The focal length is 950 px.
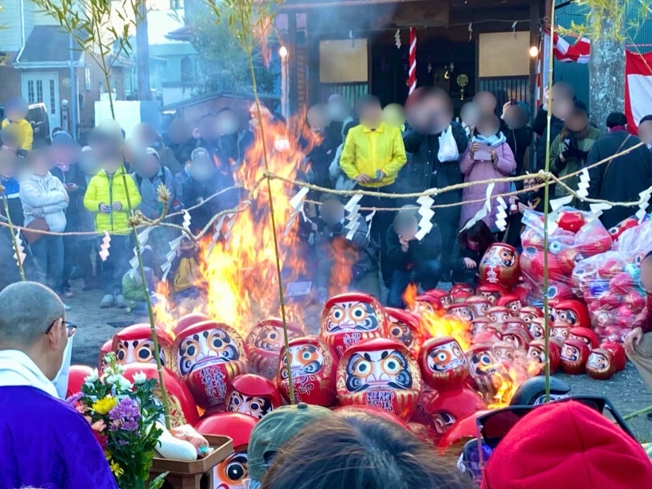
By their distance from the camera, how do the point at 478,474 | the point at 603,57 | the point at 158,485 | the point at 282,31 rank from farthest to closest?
the point at 282,31 → the point at 603,57 → the point at 158,485 → the point at 478,474

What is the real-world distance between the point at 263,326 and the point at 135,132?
678 centimetres

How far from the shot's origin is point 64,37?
36201 mm

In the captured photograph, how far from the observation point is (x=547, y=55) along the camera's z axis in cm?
1222

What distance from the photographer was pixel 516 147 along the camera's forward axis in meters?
11.0

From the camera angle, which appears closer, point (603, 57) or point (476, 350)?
point (476, 350)

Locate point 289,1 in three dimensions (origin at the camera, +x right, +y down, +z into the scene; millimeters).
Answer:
(-524, -3453, 13474)

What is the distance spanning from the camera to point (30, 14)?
3855cm

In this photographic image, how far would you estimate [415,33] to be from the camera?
1436 centimetres

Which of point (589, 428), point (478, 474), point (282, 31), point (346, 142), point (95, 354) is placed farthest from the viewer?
point (282, 31)

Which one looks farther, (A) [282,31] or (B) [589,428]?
(A) [282,31]

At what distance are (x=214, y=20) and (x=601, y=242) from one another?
4.91m

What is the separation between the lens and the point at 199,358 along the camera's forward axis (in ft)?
18.6

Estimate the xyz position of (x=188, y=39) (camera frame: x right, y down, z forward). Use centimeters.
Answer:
(-565, -841, 3860)

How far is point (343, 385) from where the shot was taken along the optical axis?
17.5ft

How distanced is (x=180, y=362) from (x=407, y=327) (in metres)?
1.61

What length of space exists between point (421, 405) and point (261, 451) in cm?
285

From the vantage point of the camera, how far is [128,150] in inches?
439

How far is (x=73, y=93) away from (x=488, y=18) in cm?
2015

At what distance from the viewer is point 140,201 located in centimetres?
1093

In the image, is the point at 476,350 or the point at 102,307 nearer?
the point at 476,350

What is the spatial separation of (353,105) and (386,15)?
1569mm

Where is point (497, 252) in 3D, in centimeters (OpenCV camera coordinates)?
(156, 7, 871)
